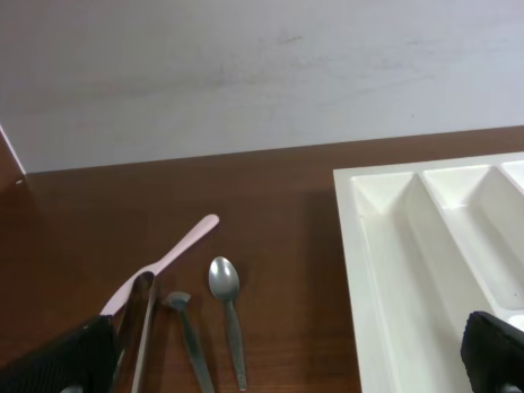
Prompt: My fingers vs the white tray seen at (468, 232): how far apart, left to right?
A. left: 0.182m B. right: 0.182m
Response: B

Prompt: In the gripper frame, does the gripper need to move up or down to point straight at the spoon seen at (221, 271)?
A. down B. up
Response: A

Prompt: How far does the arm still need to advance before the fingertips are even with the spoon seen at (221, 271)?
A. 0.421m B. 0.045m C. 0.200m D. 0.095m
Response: C

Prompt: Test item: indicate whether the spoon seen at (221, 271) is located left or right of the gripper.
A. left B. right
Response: A

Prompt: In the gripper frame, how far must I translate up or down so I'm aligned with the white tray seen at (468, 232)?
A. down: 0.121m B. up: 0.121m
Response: A

